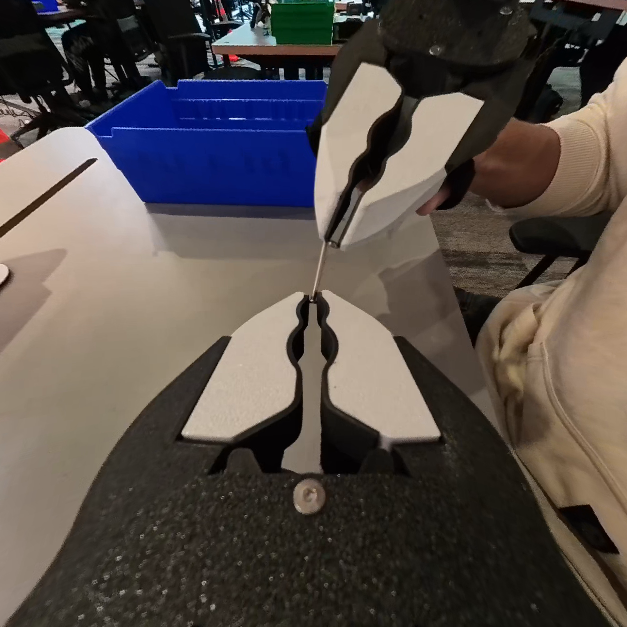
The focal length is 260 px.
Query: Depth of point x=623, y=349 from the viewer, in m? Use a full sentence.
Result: Along the camera's viewing axis, point x=623, y=349 is 0.234 meters out.
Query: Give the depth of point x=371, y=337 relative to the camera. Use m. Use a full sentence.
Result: From the lens, point x=371, y=337 is about 0.094 meters away.
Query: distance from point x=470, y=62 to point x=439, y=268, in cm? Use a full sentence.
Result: The distance separating point x=470, y=62 and point x=439, y=268 is roughly 21.0 centimeters.
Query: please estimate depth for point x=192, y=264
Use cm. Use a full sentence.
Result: In this image, the depth of point x=192, y=264 is roughly 31.8 centimeters.
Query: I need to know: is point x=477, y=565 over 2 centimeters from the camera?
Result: yes
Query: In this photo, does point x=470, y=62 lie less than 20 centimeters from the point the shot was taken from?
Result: yes
